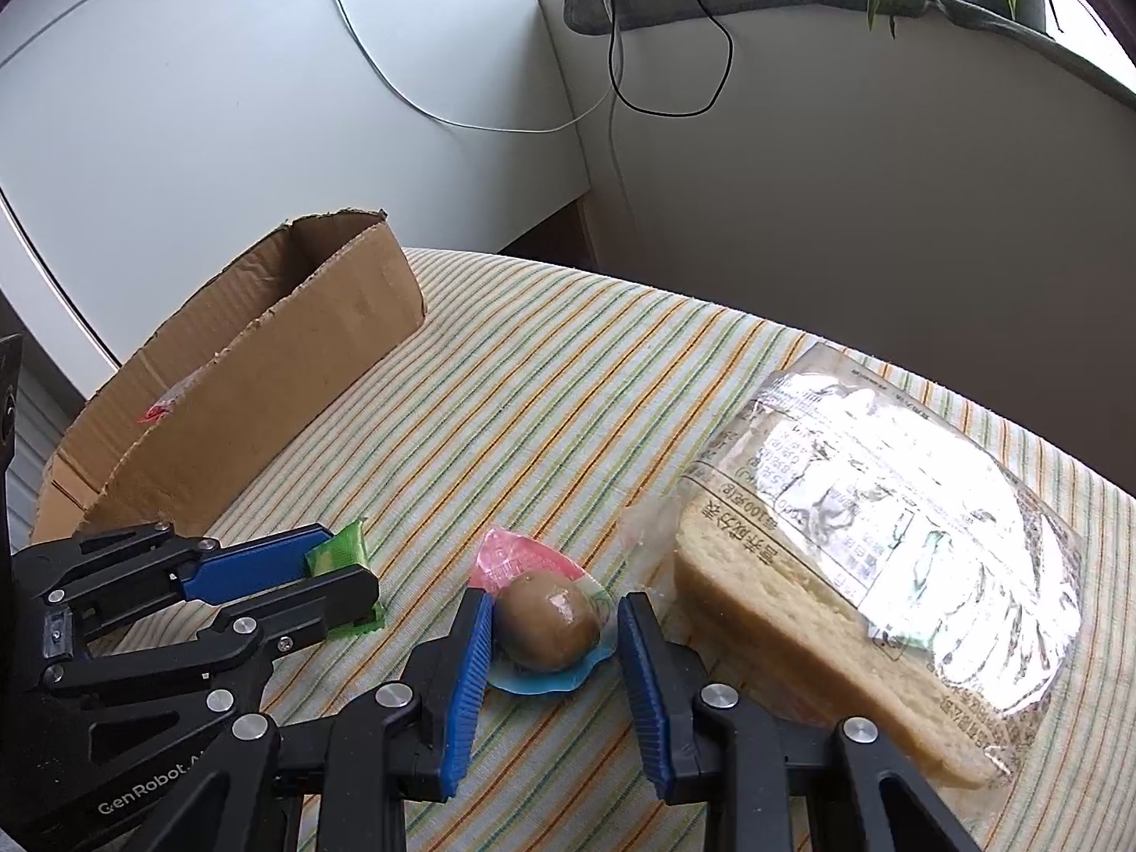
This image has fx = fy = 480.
Q1. In a left-right flipped copy of this picture, which side would the green wrapper located at (344, 548) be on relative to the brown ball located at (544, 618), left or right? Format: JSON
A1. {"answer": "right"}

Q2. Suppose the brown ball located at (544, 618) and the green wrapper located at (344, 548) switched positions. On which side of the green wrapper located at (344, 548) would the brown ball located at (544, 618) then be, left or right? Format: JSON
A2. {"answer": "left"}

Q3. Measuring x from the photo's centre, increasing to the right, is the cardboard box located at (323, 297)'s horizontal error negative or positive? Format: JSON
A3. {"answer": "negative"}

